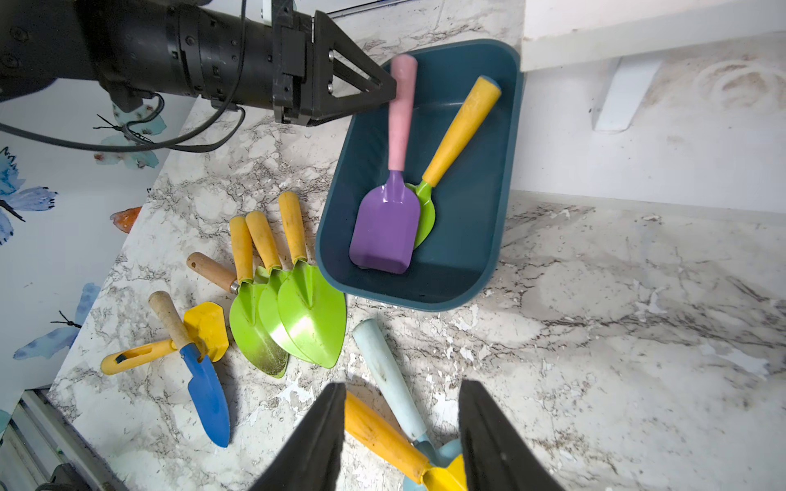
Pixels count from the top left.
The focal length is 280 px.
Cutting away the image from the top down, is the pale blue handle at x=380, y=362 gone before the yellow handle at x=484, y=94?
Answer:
no
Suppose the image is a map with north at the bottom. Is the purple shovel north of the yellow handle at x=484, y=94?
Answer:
yes
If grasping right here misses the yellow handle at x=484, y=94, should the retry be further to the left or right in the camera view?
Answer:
right
